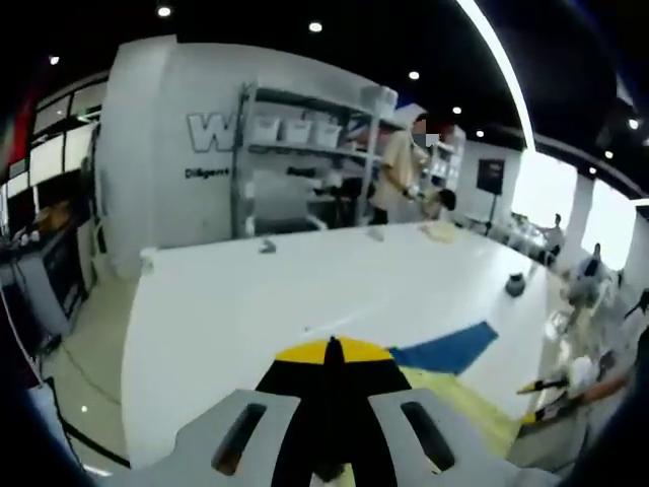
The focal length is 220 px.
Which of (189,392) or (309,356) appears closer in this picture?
(309,356)

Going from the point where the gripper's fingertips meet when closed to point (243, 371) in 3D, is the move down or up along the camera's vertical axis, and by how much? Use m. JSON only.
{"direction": "down", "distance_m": 0.178}

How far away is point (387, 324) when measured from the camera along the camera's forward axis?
0.43 meters

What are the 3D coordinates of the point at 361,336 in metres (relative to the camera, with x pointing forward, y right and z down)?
(0.405, 0.065, 0.188)

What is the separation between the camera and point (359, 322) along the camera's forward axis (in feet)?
1.44

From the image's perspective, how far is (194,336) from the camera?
13.86 inches

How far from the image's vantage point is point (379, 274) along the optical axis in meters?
0.59

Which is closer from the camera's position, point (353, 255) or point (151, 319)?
point (151, 319)

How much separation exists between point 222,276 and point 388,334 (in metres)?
0.44

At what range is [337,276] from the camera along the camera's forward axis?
1.867ft

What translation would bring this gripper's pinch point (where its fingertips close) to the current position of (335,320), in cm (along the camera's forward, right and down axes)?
(31.7, 1.5, 11.3)

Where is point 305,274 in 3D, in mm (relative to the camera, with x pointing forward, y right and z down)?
(566, -62, 83)

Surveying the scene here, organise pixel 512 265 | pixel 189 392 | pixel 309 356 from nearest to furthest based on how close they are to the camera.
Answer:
pixel 309 356, pixel 189 392, pixel 512 265

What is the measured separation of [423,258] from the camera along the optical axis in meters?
0.67

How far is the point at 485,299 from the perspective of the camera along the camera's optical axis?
1.628 feet

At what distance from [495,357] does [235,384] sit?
1.773ft

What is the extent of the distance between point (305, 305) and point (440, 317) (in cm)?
32.4

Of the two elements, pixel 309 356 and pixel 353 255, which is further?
pixel 353 255

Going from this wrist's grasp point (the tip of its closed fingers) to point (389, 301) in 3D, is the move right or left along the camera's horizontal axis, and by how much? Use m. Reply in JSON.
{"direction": "right", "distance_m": 0.149}

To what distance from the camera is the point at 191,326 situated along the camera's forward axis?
0.37 m

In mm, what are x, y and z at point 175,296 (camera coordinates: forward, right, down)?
(432, -387, 135)

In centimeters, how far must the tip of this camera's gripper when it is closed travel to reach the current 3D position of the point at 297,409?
7.2

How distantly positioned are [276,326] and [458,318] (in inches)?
17.01

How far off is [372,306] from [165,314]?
1.628ft

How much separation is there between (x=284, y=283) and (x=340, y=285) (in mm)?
141

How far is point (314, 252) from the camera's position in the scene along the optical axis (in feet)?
2.18

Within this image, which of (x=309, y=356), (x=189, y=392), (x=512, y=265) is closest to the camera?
(x=309, y=356)
